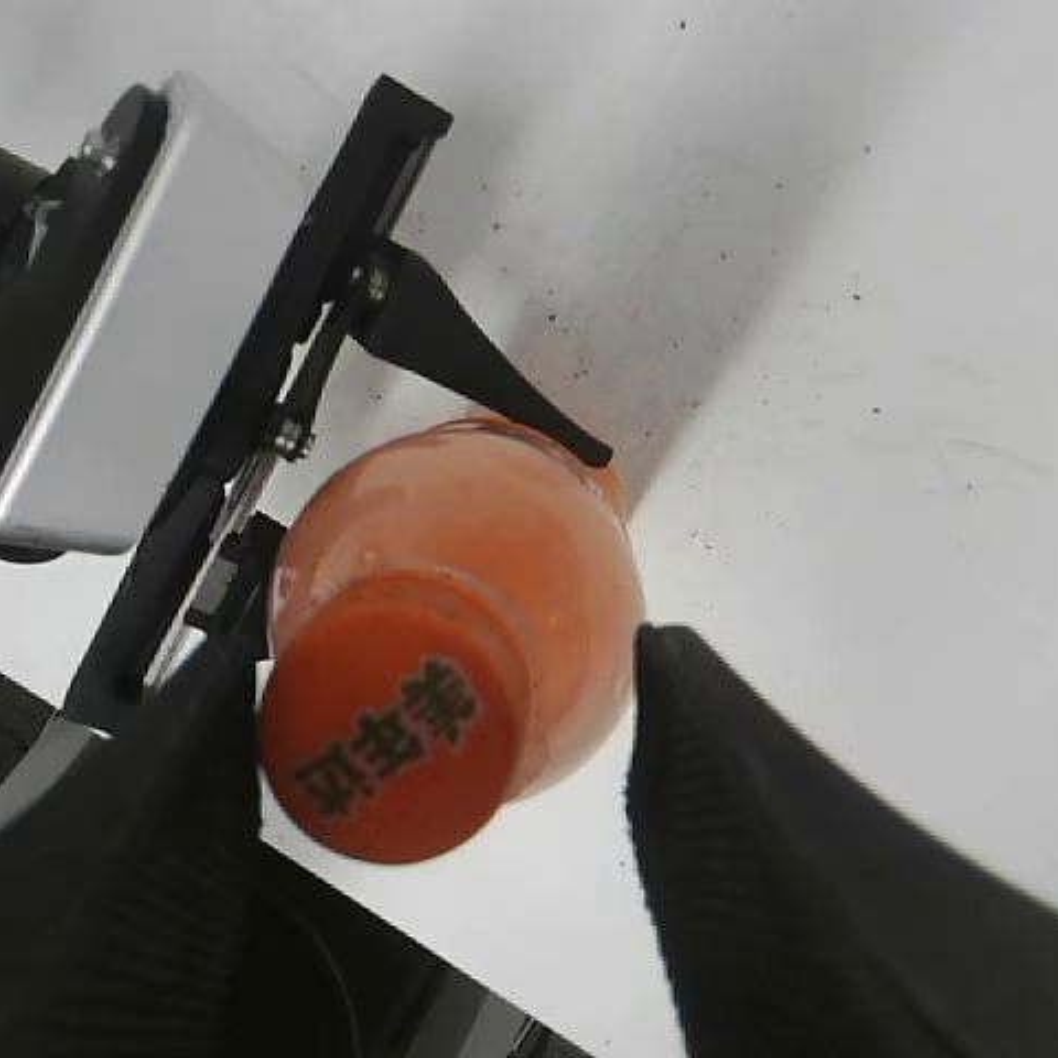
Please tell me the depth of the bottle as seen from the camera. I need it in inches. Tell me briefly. 4.6 in or so.
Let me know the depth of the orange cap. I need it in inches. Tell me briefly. 4.4 in.
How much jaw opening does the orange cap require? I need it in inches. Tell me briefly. 1.1 in or so.
